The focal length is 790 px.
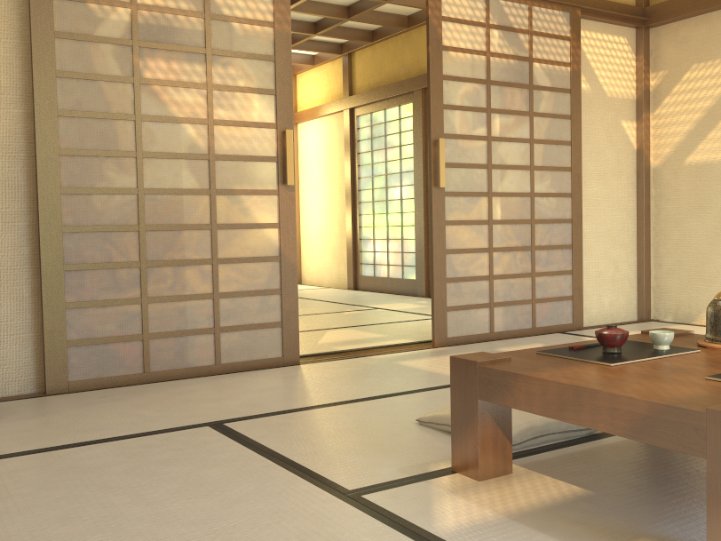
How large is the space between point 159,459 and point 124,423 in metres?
0.58

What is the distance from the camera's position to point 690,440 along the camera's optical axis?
5.43ft

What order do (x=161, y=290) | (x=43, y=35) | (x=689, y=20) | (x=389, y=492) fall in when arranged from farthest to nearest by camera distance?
1. (x=689, y=20)
2. (x=161, y=290)
3. (x=43, y=35)
4. (x=389, y=492)

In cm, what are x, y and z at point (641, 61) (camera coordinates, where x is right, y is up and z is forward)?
(213, 158, 589)

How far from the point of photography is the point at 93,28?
149 inches

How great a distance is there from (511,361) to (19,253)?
2.52 metres

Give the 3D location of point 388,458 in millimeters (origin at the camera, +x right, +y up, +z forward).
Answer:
(90, -603, 2523)

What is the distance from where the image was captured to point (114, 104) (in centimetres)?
385

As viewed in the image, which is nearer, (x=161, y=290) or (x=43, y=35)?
(x=43, y=35)

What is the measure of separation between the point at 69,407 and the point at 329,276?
7.00 m

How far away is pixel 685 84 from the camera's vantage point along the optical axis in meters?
5.69

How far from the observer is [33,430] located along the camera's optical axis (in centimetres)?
303

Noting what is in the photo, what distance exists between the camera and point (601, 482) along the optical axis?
2.23 meters

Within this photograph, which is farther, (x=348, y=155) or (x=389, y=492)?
(x=348, y=155)

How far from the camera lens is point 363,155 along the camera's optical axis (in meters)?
9.54

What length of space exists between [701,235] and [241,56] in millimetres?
3535

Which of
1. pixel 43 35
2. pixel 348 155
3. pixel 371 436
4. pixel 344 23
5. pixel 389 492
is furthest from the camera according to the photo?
pixel 348 155

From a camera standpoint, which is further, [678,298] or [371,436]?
[678,298]

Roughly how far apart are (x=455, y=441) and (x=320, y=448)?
0.53 metres

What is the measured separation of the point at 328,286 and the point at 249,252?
6.16 m

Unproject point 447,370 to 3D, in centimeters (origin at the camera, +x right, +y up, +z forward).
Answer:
(45, -52, 404)

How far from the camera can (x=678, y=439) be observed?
168cm

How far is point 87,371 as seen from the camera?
382cm
